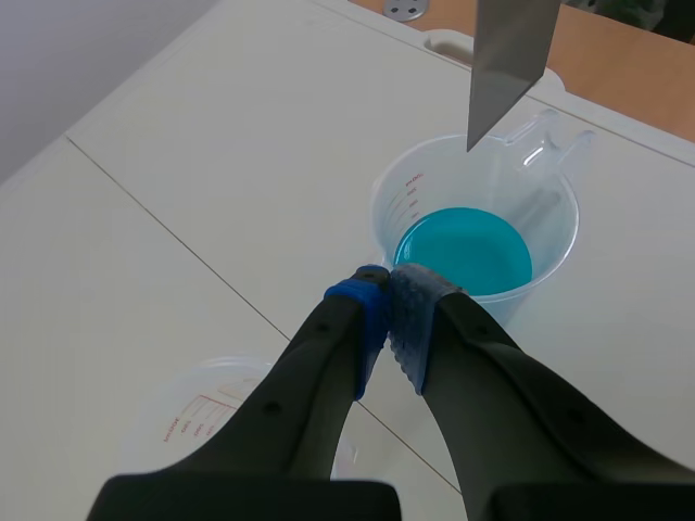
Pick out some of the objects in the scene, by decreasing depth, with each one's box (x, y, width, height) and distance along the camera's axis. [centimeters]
teal liquid: [394, 207, 138, 89], 25.7 cm
clear plastic measuring cup: [371, 110, 222, 213], 22.9 cm

